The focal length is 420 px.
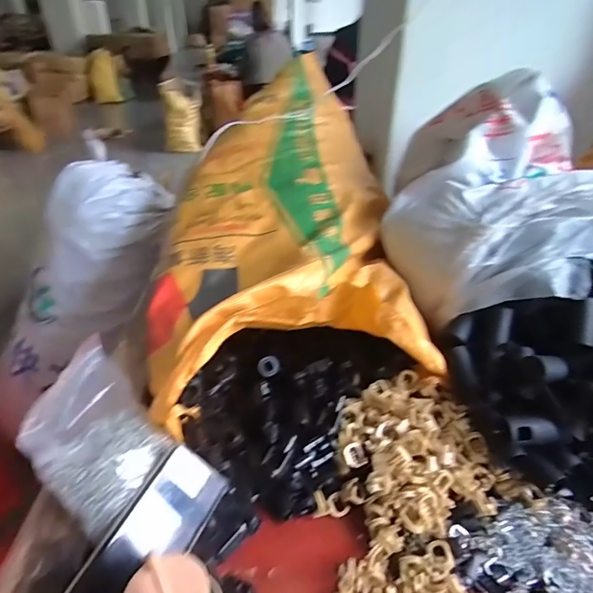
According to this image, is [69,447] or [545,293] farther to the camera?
[545,293]

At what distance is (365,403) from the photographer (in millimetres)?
529

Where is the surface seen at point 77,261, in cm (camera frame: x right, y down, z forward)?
(-53.6, -8.7, 103.3)

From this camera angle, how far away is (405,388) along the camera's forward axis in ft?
1.739

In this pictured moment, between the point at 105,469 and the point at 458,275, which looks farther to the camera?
the point at 458,275

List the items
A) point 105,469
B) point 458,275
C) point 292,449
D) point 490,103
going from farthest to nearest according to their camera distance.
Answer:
point 490,103 > point 458,275 > point 292,449 > point 105,469

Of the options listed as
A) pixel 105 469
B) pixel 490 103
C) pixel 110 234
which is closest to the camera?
pixel 105 469

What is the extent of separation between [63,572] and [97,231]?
2.633 feet

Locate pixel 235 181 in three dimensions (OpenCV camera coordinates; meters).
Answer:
(-0.117, -0.220, 0.810)

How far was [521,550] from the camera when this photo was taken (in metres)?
0.429

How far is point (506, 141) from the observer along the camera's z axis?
630mm

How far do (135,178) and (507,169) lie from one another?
0.909 metres

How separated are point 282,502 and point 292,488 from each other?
0.083ft

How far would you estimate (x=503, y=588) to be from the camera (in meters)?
0.403

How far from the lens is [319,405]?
0.545 meters

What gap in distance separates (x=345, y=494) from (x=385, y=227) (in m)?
0.425

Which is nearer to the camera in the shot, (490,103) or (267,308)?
(267,308)

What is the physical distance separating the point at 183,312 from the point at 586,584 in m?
0.545

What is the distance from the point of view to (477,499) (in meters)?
0.457

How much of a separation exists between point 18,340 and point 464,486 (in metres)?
1.121

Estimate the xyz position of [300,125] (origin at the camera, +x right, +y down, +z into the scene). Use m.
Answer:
(0.009, -0.378, 0.935)

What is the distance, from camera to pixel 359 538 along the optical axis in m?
0.445

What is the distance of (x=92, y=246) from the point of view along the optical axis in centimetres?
102.9
